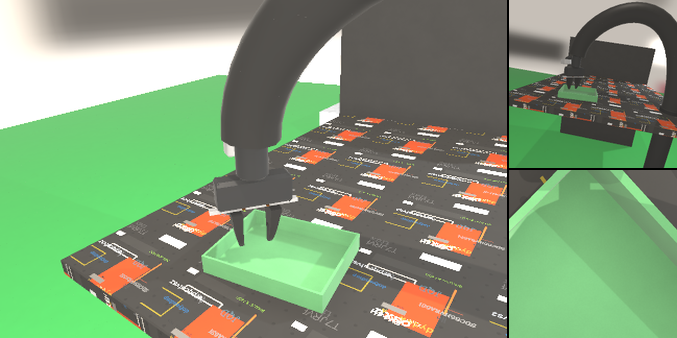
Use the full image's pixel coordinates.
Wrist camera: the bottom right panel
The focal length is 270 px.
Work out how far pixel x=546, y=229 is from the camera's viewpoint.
13.9 cm
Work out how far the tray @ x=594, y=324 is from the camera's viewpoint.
15.1 cm
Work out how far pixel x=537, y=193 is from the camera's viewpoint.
11.1 cm
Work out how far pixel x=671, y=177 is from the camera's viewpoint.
15.3 cm
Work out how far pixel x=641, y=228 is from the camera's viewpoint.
15.0 cm
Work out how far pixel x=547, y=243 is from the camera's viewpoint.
14.0 cm
